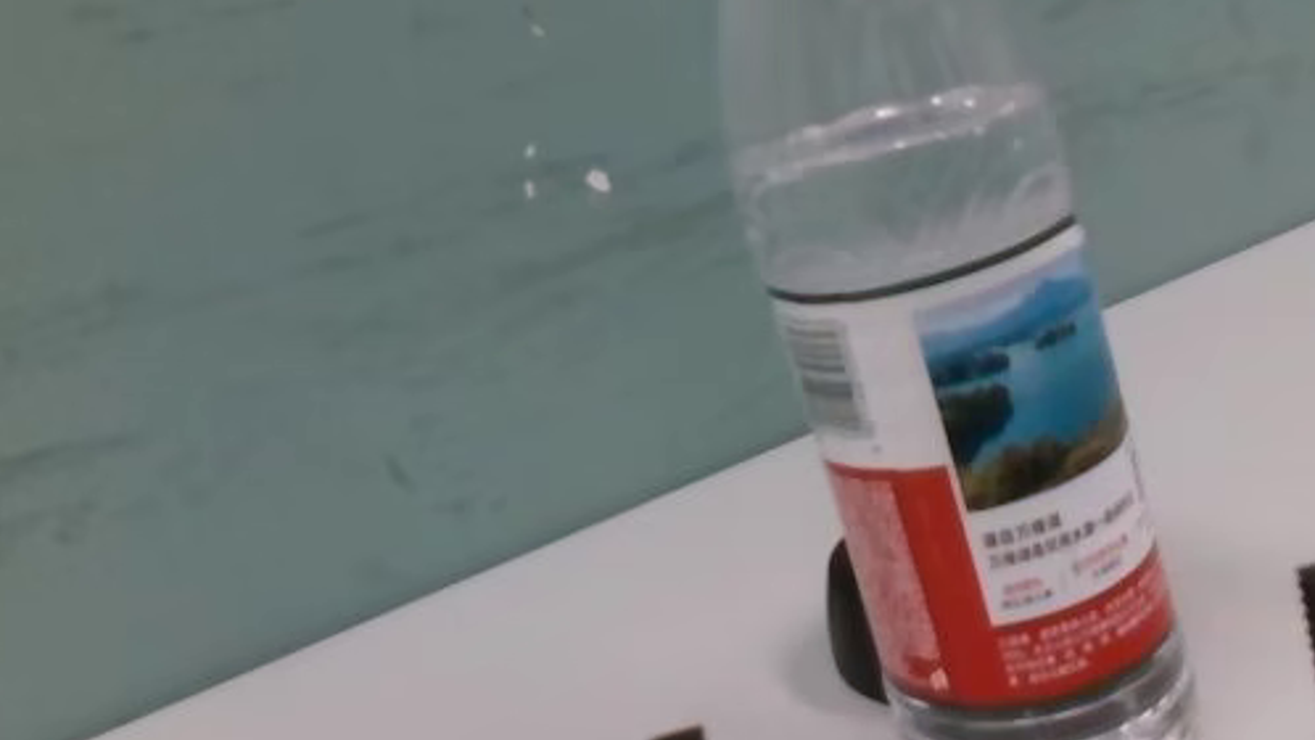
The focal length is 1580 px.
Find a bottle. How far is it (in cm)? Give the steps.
Position in the image: (893, 146)
Endpoints: (779, 323), (1084, 247)
Apparent span = √((1084 - 779)² + (323 - 247)²) = 314 px
Actual span ≈ 6.0 cm
Distance from the camera = focal length · actual span / apparent span = 1580 · 6.0 / 314 = 30.2 cm
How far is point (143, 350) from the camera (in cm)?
53.9
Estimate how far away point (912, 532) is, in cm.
31.2
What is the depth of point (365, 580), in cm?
58.0
